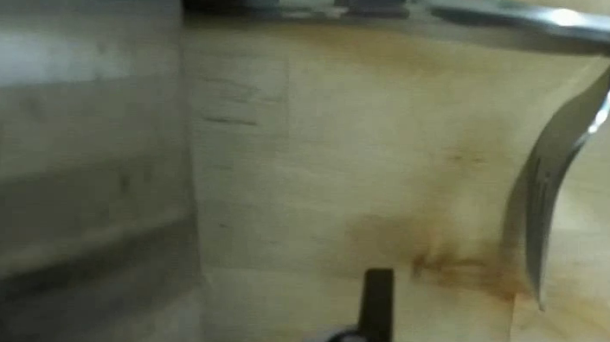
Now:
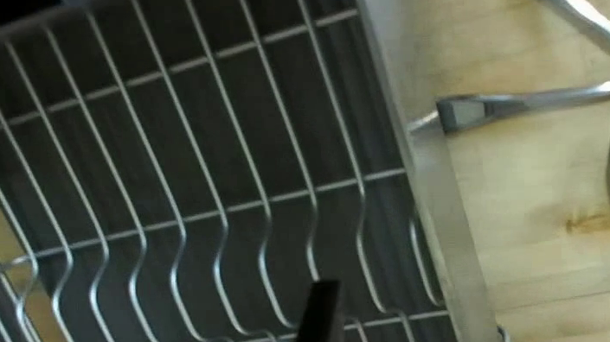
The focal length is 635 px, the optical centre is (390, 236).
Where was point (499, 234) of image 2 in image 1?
[291, 246]
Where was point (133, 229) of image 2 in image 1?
out of view
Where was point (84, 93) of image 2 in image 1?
out of view
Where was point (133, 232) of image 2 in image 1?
out of view
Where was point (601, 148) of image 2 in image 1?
[520, 143]
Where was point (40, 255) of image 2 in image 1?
out of view
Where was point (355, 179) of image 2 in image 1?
out of view
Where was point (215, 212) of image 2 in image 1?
out of view
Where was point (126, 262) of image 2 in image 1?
out of view
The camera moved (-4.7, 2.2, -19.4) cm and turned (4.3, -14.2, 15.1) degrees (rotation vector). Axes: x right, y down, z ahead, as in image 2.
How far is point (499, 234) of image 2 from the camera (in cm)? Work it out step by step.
Match in image 1: (291, 246)
Lens distortion: small
Corrected for the turn = (291, 246) rotated by (-4.3, 14.2, -15.1) degrees = (460, 298)
Disparity in y = 298 − 234 = 64 px
Pixels from centre = 298 − 236 = 62 px
Depth = (focal length × move down − pixels from centre × move ahead) ÷ disparity = (635 × 2.2 − 62 × (-19.4)) ÷ 64 = (1397 − (-1202.8)) ÷ 64 = 2599.8 ÷ 64 = 40.6 cm
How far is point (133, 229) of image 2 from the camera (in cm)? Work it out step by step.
Match in image 1: out of view, so can't triangulate
Depth by eye ≈ 40.2 cm
